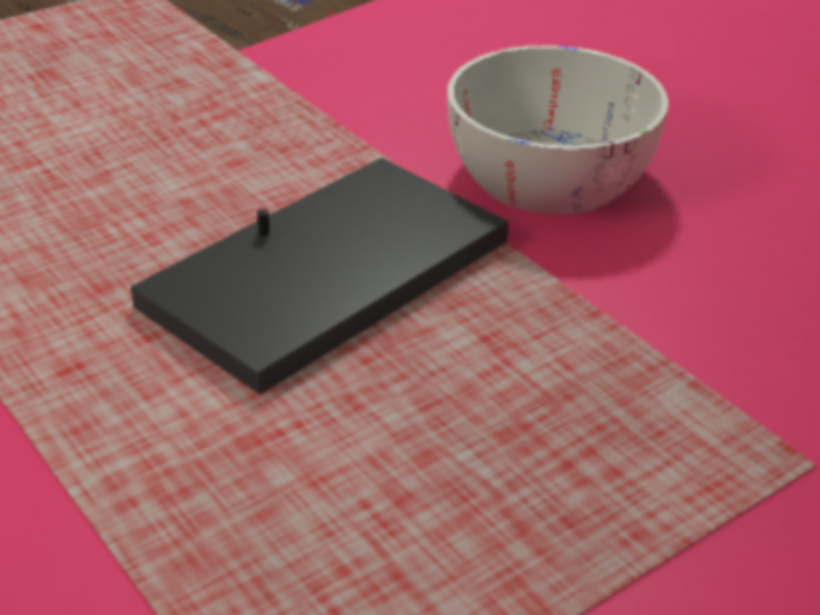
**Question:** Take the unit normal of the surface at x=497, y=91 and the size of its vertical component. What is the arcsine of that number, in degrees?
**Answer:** About 14 deg.

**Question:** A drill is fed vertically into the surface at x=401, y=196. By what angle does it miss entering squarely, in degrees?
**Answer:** About 0 deg.

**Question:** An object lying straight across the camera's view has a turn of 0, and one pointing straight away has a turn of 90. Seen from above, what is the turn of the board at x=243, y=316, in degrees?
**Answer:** About 47 deg.

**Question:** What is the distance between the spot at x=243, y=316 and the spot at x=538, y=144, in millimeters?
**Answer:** About 156 millimetres.

